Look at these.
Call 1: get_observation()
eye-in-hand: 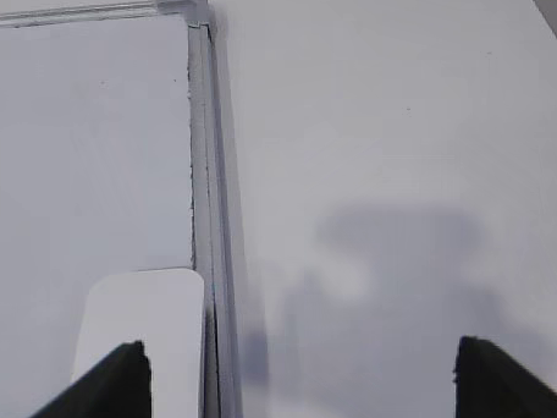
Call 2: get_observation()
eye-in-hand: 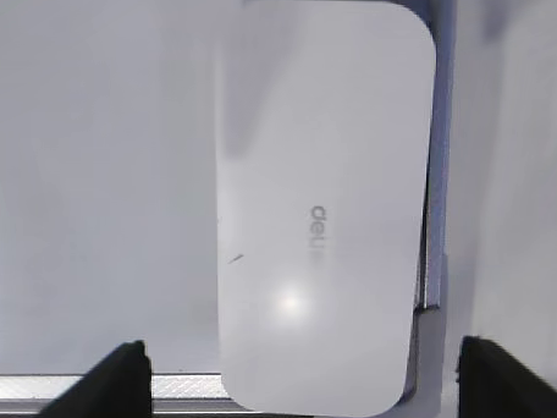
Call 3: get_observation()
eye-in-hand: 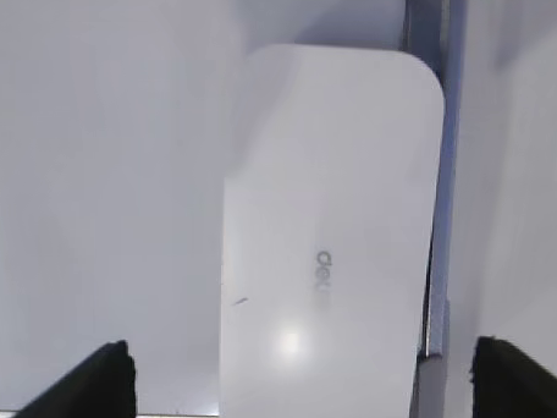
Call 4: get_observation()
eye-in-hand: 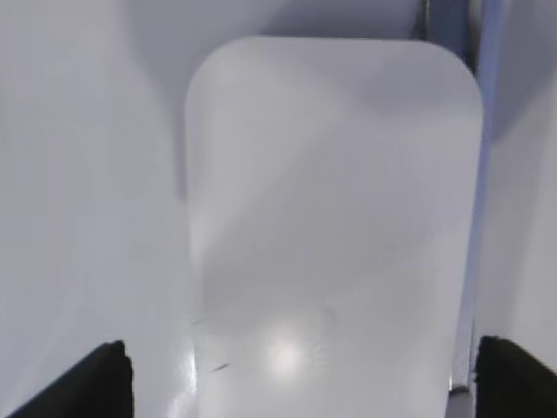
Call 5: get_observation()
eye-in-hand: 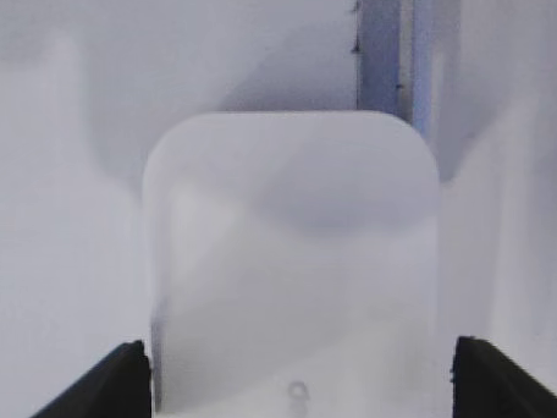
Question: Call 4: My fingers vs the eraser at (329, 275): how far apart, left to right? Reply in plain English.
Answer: Maybe 0.7 centimetres right.

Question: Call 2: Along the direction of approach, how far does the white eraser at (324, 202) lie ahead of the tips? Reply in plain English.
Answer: It's 6.6 centimetres.

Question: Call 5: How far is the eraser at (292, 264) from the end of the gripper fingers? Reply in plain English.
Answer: 2.4 centimetres, roughly.

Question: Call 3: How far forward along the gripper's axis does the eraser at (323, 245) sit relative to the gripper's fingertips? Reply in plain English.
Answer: That'd be 6.0 centimetres.

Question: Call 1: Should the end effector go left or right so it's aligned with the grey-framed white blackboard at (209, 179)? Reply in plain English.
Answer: The answer is left.

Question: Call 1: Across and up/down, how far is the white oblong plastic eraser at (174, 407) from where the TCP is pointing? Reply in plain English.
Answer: Correction is 5.5 centimetres left and 10.1 centimetres down.

